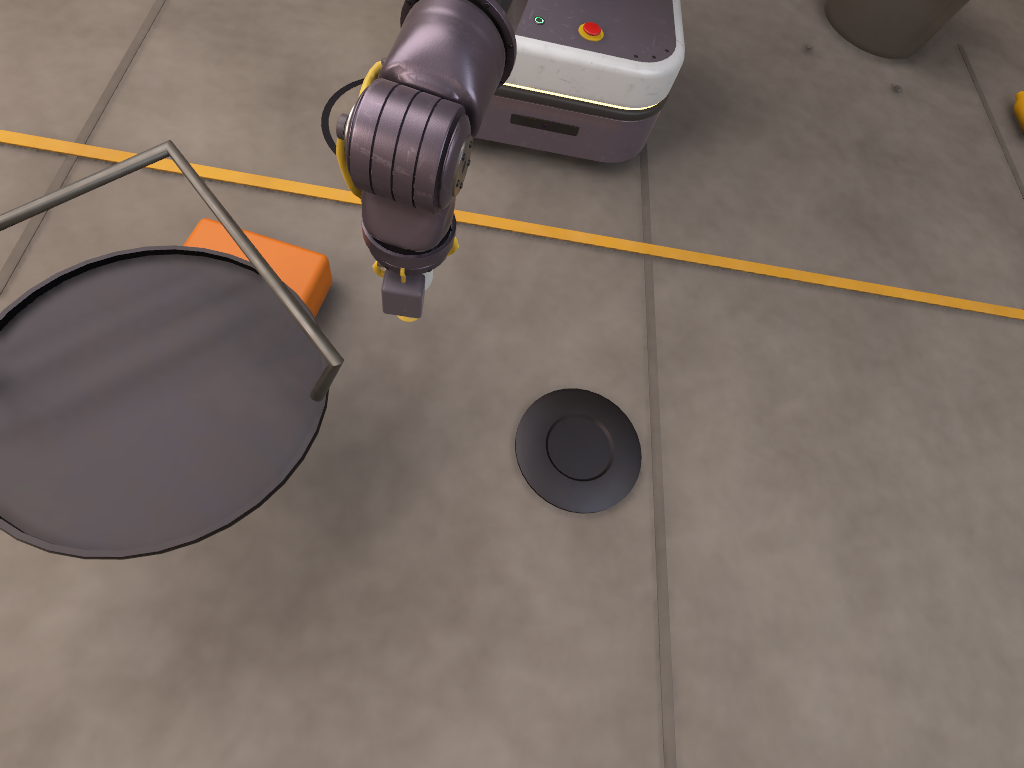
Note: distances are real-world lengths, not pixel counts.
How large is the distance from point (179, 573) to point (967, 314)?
5.257ft

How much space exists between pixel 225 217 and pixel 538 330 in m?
0.584

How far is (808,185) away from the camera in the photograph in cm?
134.3

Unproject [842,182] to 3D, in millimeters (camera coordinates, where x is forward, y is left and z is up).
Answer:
(1369, -805, 491)

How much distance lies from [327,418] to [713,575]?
2.195 feet

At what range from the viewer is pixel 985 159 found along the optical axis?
4.958 feet

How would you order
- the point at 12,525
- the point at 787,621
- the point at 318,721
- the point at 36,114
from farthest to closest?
the point at 36,114, the point at 787,621, the point at 318,721, the point at 12,525

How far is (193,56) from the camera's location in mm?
1179

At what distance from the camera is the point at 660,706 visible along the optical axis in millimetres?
808

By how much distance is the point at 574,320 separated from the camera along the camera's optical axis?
41.88 inches

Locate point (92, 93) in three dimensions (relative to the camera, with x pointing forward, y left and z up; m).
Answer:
(1.093, 0.816, 0.565)

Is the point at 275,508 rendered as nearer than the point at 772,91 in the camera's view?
Yes

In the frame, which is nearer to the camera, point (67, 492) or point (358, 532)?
point (67, 492)

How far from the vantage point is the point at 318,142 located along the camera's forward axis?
1139mm

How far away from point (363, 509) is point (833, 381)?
3.010ft

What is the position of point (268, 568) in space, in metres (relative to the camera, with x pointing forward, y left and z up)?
(0.796, 0.345, -0.261)

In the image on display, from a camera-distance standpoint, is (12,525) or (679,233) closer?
(12,525)

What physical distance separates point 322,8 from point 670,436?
49.15 inches

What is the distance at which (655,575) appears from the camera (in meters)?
0.887

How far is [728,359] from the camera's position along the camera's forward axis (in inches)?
42.80

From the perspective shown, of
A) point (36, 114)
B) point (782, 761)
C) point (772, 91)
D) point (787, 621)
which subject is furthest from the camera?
point (772, 91)

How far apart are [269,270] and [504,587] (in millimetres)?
552

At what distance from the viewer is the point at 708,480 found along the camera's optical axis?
3.188 ft
